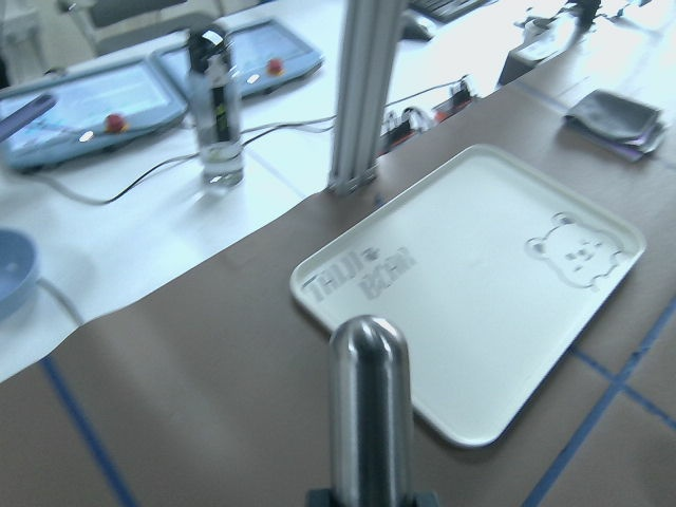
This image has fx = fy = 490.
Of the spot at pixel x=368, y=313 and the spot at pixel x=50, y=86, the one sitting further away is the spot at pixel x=50, y=86.
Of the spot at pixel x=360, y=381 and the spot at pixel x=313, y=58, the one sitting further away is the spot at pixel x=313, y=58.
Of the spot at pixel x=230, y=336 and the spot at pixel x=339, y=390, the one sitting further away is the spot at pixel x=230, y=336.
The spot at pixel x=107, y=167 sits 30.4 inches from the camera.
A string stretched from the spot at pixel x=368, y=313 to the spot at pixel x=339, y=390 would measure 13.4 inches.
